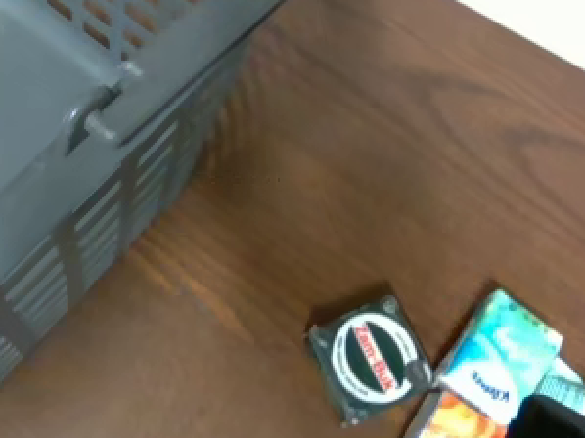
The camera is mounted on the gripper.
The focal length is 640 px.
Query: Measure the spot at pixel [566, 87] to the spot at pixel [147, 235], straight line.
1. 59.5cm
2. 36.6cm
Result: 2
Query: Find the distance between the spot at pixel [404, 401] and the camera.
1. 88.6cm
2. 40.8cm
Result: 2
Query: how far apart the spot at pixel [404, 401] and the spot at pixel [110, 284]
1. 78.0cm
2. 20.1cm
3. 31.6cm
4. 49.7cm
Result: 2
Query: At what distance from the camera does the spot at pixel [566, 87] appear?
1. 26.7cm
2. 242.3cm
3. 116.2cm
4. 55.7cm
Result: 4
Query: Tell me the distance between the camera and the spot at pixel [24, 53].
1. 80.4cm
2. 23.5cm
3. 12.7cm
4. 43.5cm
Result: 4
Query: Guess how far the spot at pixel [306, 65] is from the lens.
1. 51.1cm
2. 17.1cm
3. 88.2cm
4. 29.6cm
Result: 1
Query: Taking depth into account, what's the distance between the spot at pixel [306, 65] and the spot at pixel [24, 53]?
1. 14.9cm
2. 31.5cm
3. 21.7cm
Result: 3
